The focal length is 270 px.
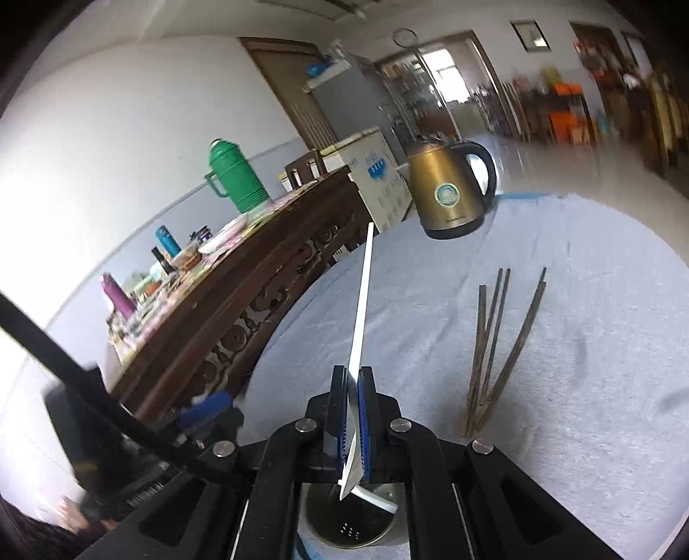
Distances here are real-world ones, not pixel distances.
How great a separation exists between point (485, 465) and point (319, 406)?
0.063 m

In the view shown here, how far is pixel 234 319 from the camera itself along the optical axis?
1.728 ft

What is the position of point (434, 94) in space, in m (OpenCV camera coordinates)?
(1.383, -3.385, 3.106)

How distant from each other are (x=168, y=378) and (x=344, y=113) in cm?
298.7

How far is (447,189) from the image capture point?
47.8 centimetres

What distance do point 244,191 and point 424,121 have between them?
4059 millimetres

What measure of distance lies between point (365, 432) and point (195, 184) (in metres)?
1.796

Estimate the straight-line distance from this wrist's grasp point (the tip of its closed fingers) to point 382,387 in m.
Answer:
0.224

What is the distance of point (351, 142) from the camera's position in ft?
5.465

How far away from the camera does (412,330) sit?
390 mm

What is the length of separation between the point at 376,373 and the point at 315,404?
0.903ft

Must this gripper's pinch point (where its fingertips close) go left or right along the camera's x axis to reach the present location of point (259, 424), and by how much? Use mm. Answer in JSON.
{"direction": "left", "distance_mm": 147}

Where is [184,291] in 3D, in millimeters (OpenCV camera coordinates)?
(-342, -26, 476)

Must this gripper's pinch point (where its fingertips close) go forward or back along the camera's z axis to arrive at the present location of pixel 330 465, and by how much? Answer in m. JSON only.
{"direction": "back", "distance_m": 0.059}

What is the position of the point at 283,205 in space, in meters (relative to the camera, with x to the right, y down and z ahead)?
(-0.185, -0.278, 0.700)

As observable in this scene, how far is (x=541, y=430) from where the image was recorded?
188mm

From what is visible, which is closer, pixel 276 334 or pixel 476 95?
pixel 276 334

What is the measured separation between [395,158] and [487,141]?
7.841 ft

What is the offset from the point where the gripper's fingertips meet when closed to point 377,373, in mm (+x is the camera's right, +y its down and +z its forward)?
(39, 61, 231)

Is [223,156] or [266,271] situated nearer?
[266,271]

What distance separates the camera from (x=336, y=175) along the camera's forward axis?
2.720 feet

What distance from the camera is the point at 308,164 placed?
1333 mm

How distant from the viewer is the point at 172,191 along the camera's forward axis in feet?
4.025

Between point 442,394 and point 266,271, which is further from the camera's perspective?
point 266,271

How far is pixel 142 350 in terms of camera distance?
1.172ft

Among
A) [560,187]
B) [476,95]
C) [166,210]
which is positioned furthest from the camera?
[476,95]

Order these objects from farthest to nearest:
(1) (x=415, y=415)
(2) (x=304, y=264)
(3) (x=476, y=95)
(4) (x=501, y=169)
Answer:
(3) (x=476, y=95), (4) (x=501, y=169), (2) (x=304, y=264), (1) (x=415, y=415)
